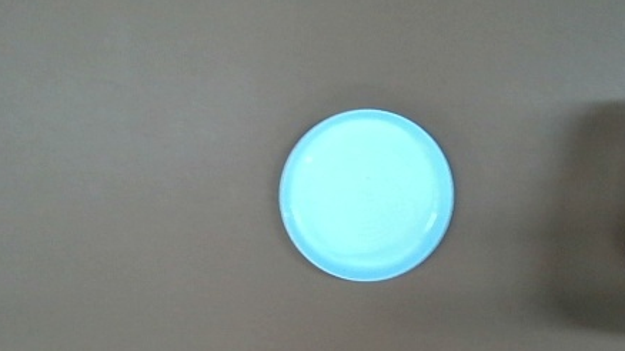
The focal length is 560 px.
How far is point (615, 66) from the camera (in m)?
0.59
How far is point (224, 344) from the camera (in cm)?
65.2
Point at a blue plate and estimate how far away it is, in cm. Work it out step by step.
Position in the image: (367, 194)
Endpoints: (280, 195), (453, 195)
Apparent span = 453 - 280 = 173 px
Physical span: about 18.8 cm
Depth = focal length * physical span / apparent span = 560 * 18.8 / 173 = 60.9 cm
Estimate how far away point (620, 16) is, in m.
0.58
